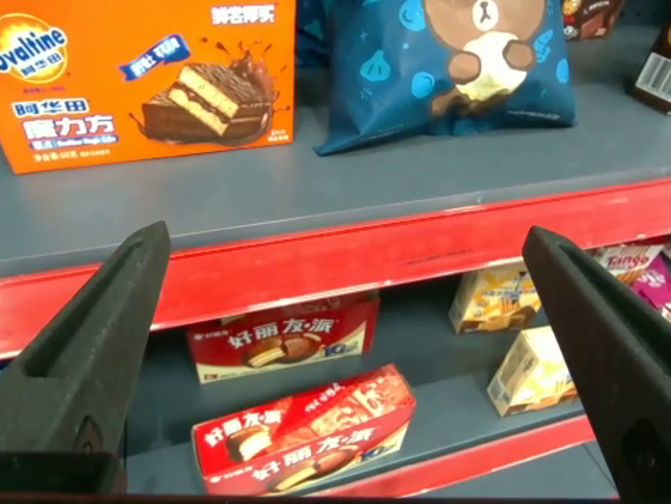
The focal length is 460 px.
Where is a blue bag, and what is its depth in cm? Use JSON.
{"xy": [452, 65], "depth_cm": 28.4}
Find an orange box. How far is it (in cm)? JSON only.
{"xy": [117, 82], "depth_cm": 26.3}
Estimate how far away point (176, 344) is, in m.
0.689
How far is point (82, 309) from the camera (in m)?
0.089
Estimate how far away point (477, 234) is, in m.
0.288
